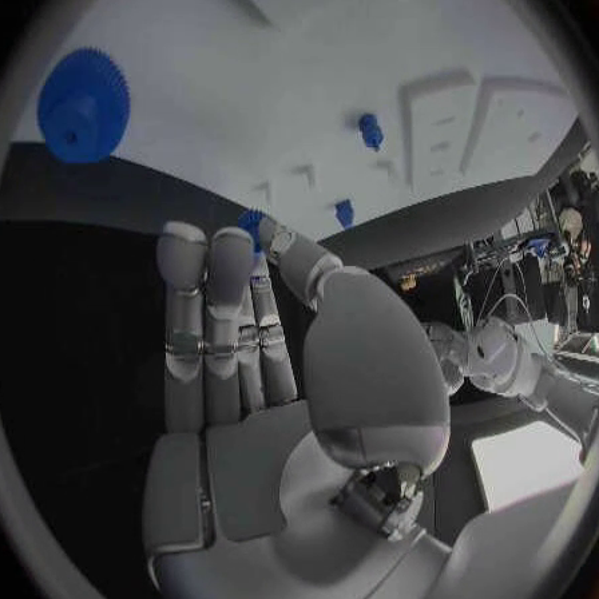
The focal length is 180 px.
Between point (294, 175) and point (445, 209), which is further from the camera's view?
point (445, 209)

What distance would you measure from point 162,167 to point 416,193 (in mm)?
262

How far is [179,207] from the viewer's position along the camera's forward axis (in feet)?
0.507

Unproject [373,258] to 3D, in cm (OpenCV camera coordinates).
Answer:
(21.5, -9.5, 49.4)

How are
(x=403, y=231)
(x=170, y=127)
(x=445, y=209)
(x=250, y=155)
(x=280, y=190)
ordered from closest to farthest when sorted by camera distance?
(x=170, y=127)
(x=250, y=155)
(x=280, y=190)
(x=445, y=209)
(x=403, y=231)

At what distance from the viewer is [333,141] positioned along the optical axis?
0.113 m

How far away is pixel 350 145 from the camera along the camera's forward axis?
11.7cm

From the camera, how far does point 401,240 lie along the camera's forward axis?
36.4cm

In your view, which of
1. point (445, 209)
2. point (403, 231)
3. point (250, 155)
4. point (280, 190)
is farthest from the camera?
point (403, 231)

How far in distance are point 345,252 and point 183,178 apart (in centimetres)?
34.7

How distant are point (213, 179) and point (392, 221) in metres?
0.270

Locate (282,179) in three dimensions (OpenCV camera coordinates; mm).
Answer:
(-15, -86, 147)

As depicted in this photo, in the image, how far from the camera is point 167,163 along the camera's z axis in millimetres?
96

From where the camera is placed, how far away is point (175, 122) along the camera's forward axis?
0.071 m

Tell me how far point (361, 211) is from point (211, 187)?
18.4cm

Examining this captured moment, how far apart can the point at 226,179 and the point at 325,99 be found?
9.2cm

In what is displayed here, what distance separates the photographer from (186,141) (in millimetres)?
86

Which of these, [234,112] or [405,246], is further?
[405,246]

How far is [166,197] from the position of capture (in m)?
0.133

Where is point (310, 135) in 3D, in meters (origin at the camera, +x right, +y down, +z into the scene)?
(0.008, -0.092, 0.107)

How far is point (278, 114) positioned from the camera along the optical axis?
3.46 inches

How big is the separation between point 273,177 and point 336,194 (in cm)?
7.3

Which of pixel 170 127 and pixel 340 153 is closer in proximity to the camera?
pixel 170 127
